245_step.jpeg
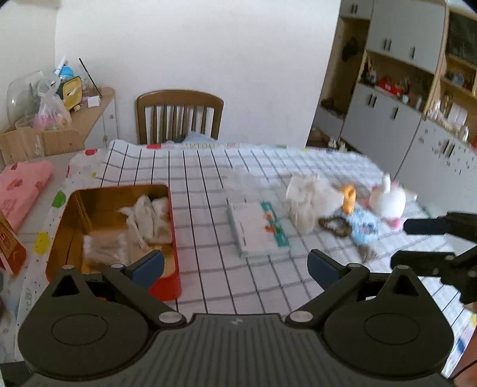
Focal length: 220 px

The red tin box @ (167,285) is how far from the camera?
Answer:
24.7cm
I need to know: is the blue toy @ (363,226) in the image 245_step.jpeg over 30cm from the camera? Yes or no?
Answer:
yes
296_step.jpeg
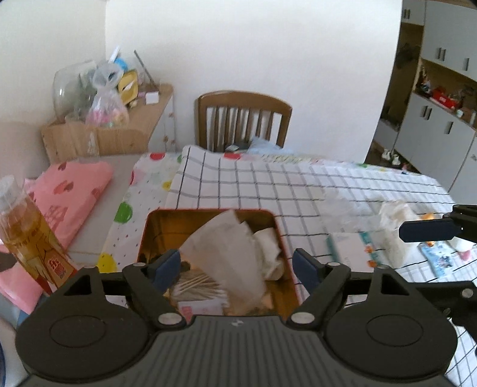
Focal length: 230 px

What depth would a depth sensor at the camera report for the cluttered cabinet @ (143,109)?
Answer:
77.4cm
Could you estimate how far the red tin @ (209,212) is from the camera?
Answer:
32.7cm
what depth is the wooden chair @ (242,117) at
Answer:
112.8cm
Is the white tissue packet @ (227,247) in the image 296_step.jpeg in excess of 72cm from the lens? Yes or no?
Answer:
no
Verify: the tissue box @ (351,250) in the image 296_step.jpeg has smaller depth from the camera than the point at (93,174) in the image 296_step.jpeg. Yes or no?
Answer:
yes
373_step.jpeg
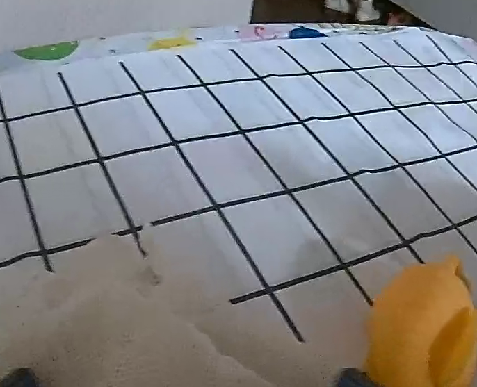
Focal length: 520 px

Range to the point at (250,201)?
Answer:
24.0cm
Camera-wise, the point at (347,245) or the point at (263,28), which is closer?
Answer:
the point at (347,245)
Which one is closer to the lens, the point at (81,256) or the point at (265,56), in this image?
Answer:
the point at (81,256)
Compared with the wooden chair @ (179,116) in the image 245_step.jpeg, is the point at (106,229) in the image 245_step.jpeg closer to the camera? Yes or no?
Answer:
yes
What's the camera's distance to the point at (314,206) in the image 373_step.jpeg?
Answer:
24.6cm
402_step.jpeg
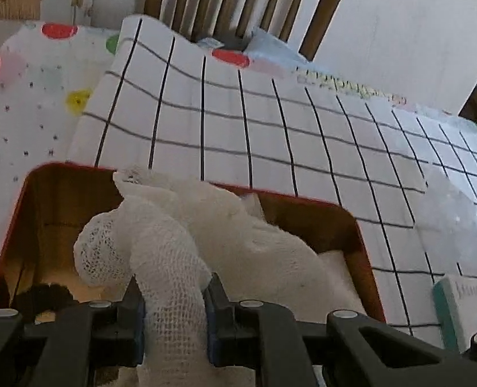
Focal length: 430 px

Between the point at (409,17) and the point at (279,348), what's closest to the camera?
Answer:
the point at (279,348)
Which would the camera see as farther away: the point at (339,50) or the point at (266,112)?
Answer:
the point at (339,50)
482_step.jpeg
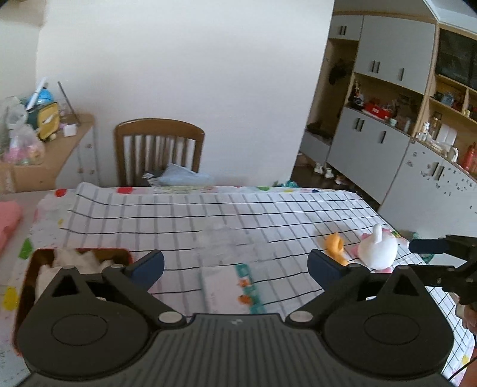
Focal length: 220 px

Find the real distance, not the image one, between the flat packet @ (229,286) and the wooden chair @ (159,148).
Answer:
95.1cm
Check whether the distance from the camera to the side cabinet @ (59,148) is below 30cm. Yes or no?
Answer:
no
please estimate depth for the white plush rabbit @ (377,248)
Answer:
41.9cm
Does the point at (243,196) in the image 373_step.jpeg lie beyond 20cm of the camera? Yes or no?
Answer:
yes
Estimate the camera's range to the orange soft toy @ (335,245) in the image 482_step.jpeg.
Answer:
46.8cm
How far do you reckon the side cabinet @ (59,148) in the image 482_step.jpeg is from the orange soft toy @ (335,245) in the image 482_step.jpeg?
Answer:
92.9cm
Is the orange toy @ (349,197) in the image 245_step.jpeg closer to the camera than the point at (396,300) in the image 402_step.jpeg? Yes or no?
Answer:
no
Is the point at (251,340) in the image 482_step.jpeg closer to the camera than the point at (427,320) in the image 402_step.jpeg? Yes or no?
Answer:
yes
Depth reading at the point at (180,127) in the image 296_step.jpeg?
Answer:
116.9cm
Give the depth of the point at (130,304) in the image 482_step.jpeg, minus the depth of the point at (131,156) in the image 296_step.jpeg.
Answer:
-47.2cm
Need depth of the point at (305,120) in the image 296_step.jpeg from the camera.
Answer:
124.0cm
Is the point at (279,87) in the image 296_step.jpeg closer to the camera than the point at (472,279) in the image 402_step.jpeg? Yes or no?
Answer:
no
